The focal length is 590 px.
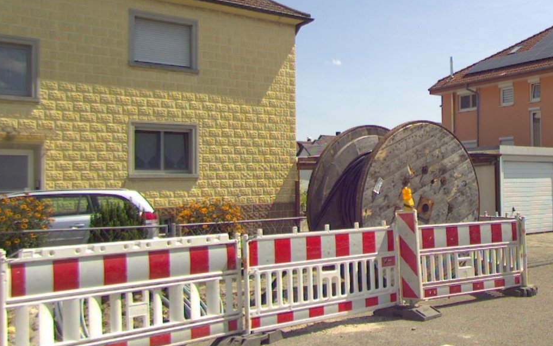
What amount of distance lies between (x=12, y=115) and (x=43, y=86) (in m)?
0.95

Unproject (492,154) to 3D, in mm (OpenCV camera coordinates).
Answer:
(6000, -488, 15603)

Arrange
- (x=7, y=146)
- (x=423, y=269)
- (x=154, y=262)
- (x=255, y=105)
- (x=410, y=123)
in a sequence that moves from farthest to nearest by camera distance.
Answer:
(x=255, y=105) → (x=7, y=146) → (x=410, y=123) → (x=423, y=269) → (x=154, y=262)

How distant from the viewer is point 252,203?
18163 millimetres

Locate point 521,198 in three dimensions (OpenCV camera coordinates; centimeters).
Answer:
(709, 71, 1619)

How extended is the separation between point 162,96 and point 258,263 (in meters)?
11.3

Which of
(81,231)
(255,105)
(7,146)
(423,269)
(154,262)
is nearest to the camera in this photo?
(154,262)

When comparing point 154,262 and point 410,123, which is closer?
point 154,262

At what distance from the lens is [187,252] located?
6.06 metres

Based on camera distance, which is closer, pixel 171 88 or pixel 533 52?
pixel 171 88

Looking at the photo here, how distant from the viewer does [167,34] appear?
17.2 metres

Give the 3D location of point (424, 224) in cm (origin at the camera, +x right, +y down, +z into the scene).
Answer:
(190, 64, 736)

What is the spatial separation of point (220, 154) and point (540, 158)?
31.3 feet

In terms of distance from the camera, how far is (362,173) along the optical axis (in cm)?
776

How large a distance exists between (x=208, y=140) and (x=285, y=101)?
112 inches

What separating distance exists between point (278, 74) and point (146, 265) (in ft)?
44.0

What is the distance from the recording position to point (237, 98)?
17960mm

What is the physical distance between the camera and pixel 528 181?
16392 millimetres

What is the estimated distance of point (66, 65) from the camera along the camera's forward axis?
51.6 ft

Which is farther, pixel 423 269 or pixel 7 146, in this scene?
pixel 7 146

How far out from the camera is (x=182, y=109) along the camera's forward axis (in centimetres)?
1715

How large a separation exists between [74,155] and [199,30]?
481 centimetres

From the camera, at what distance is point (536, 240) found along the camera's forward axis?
1393 cm
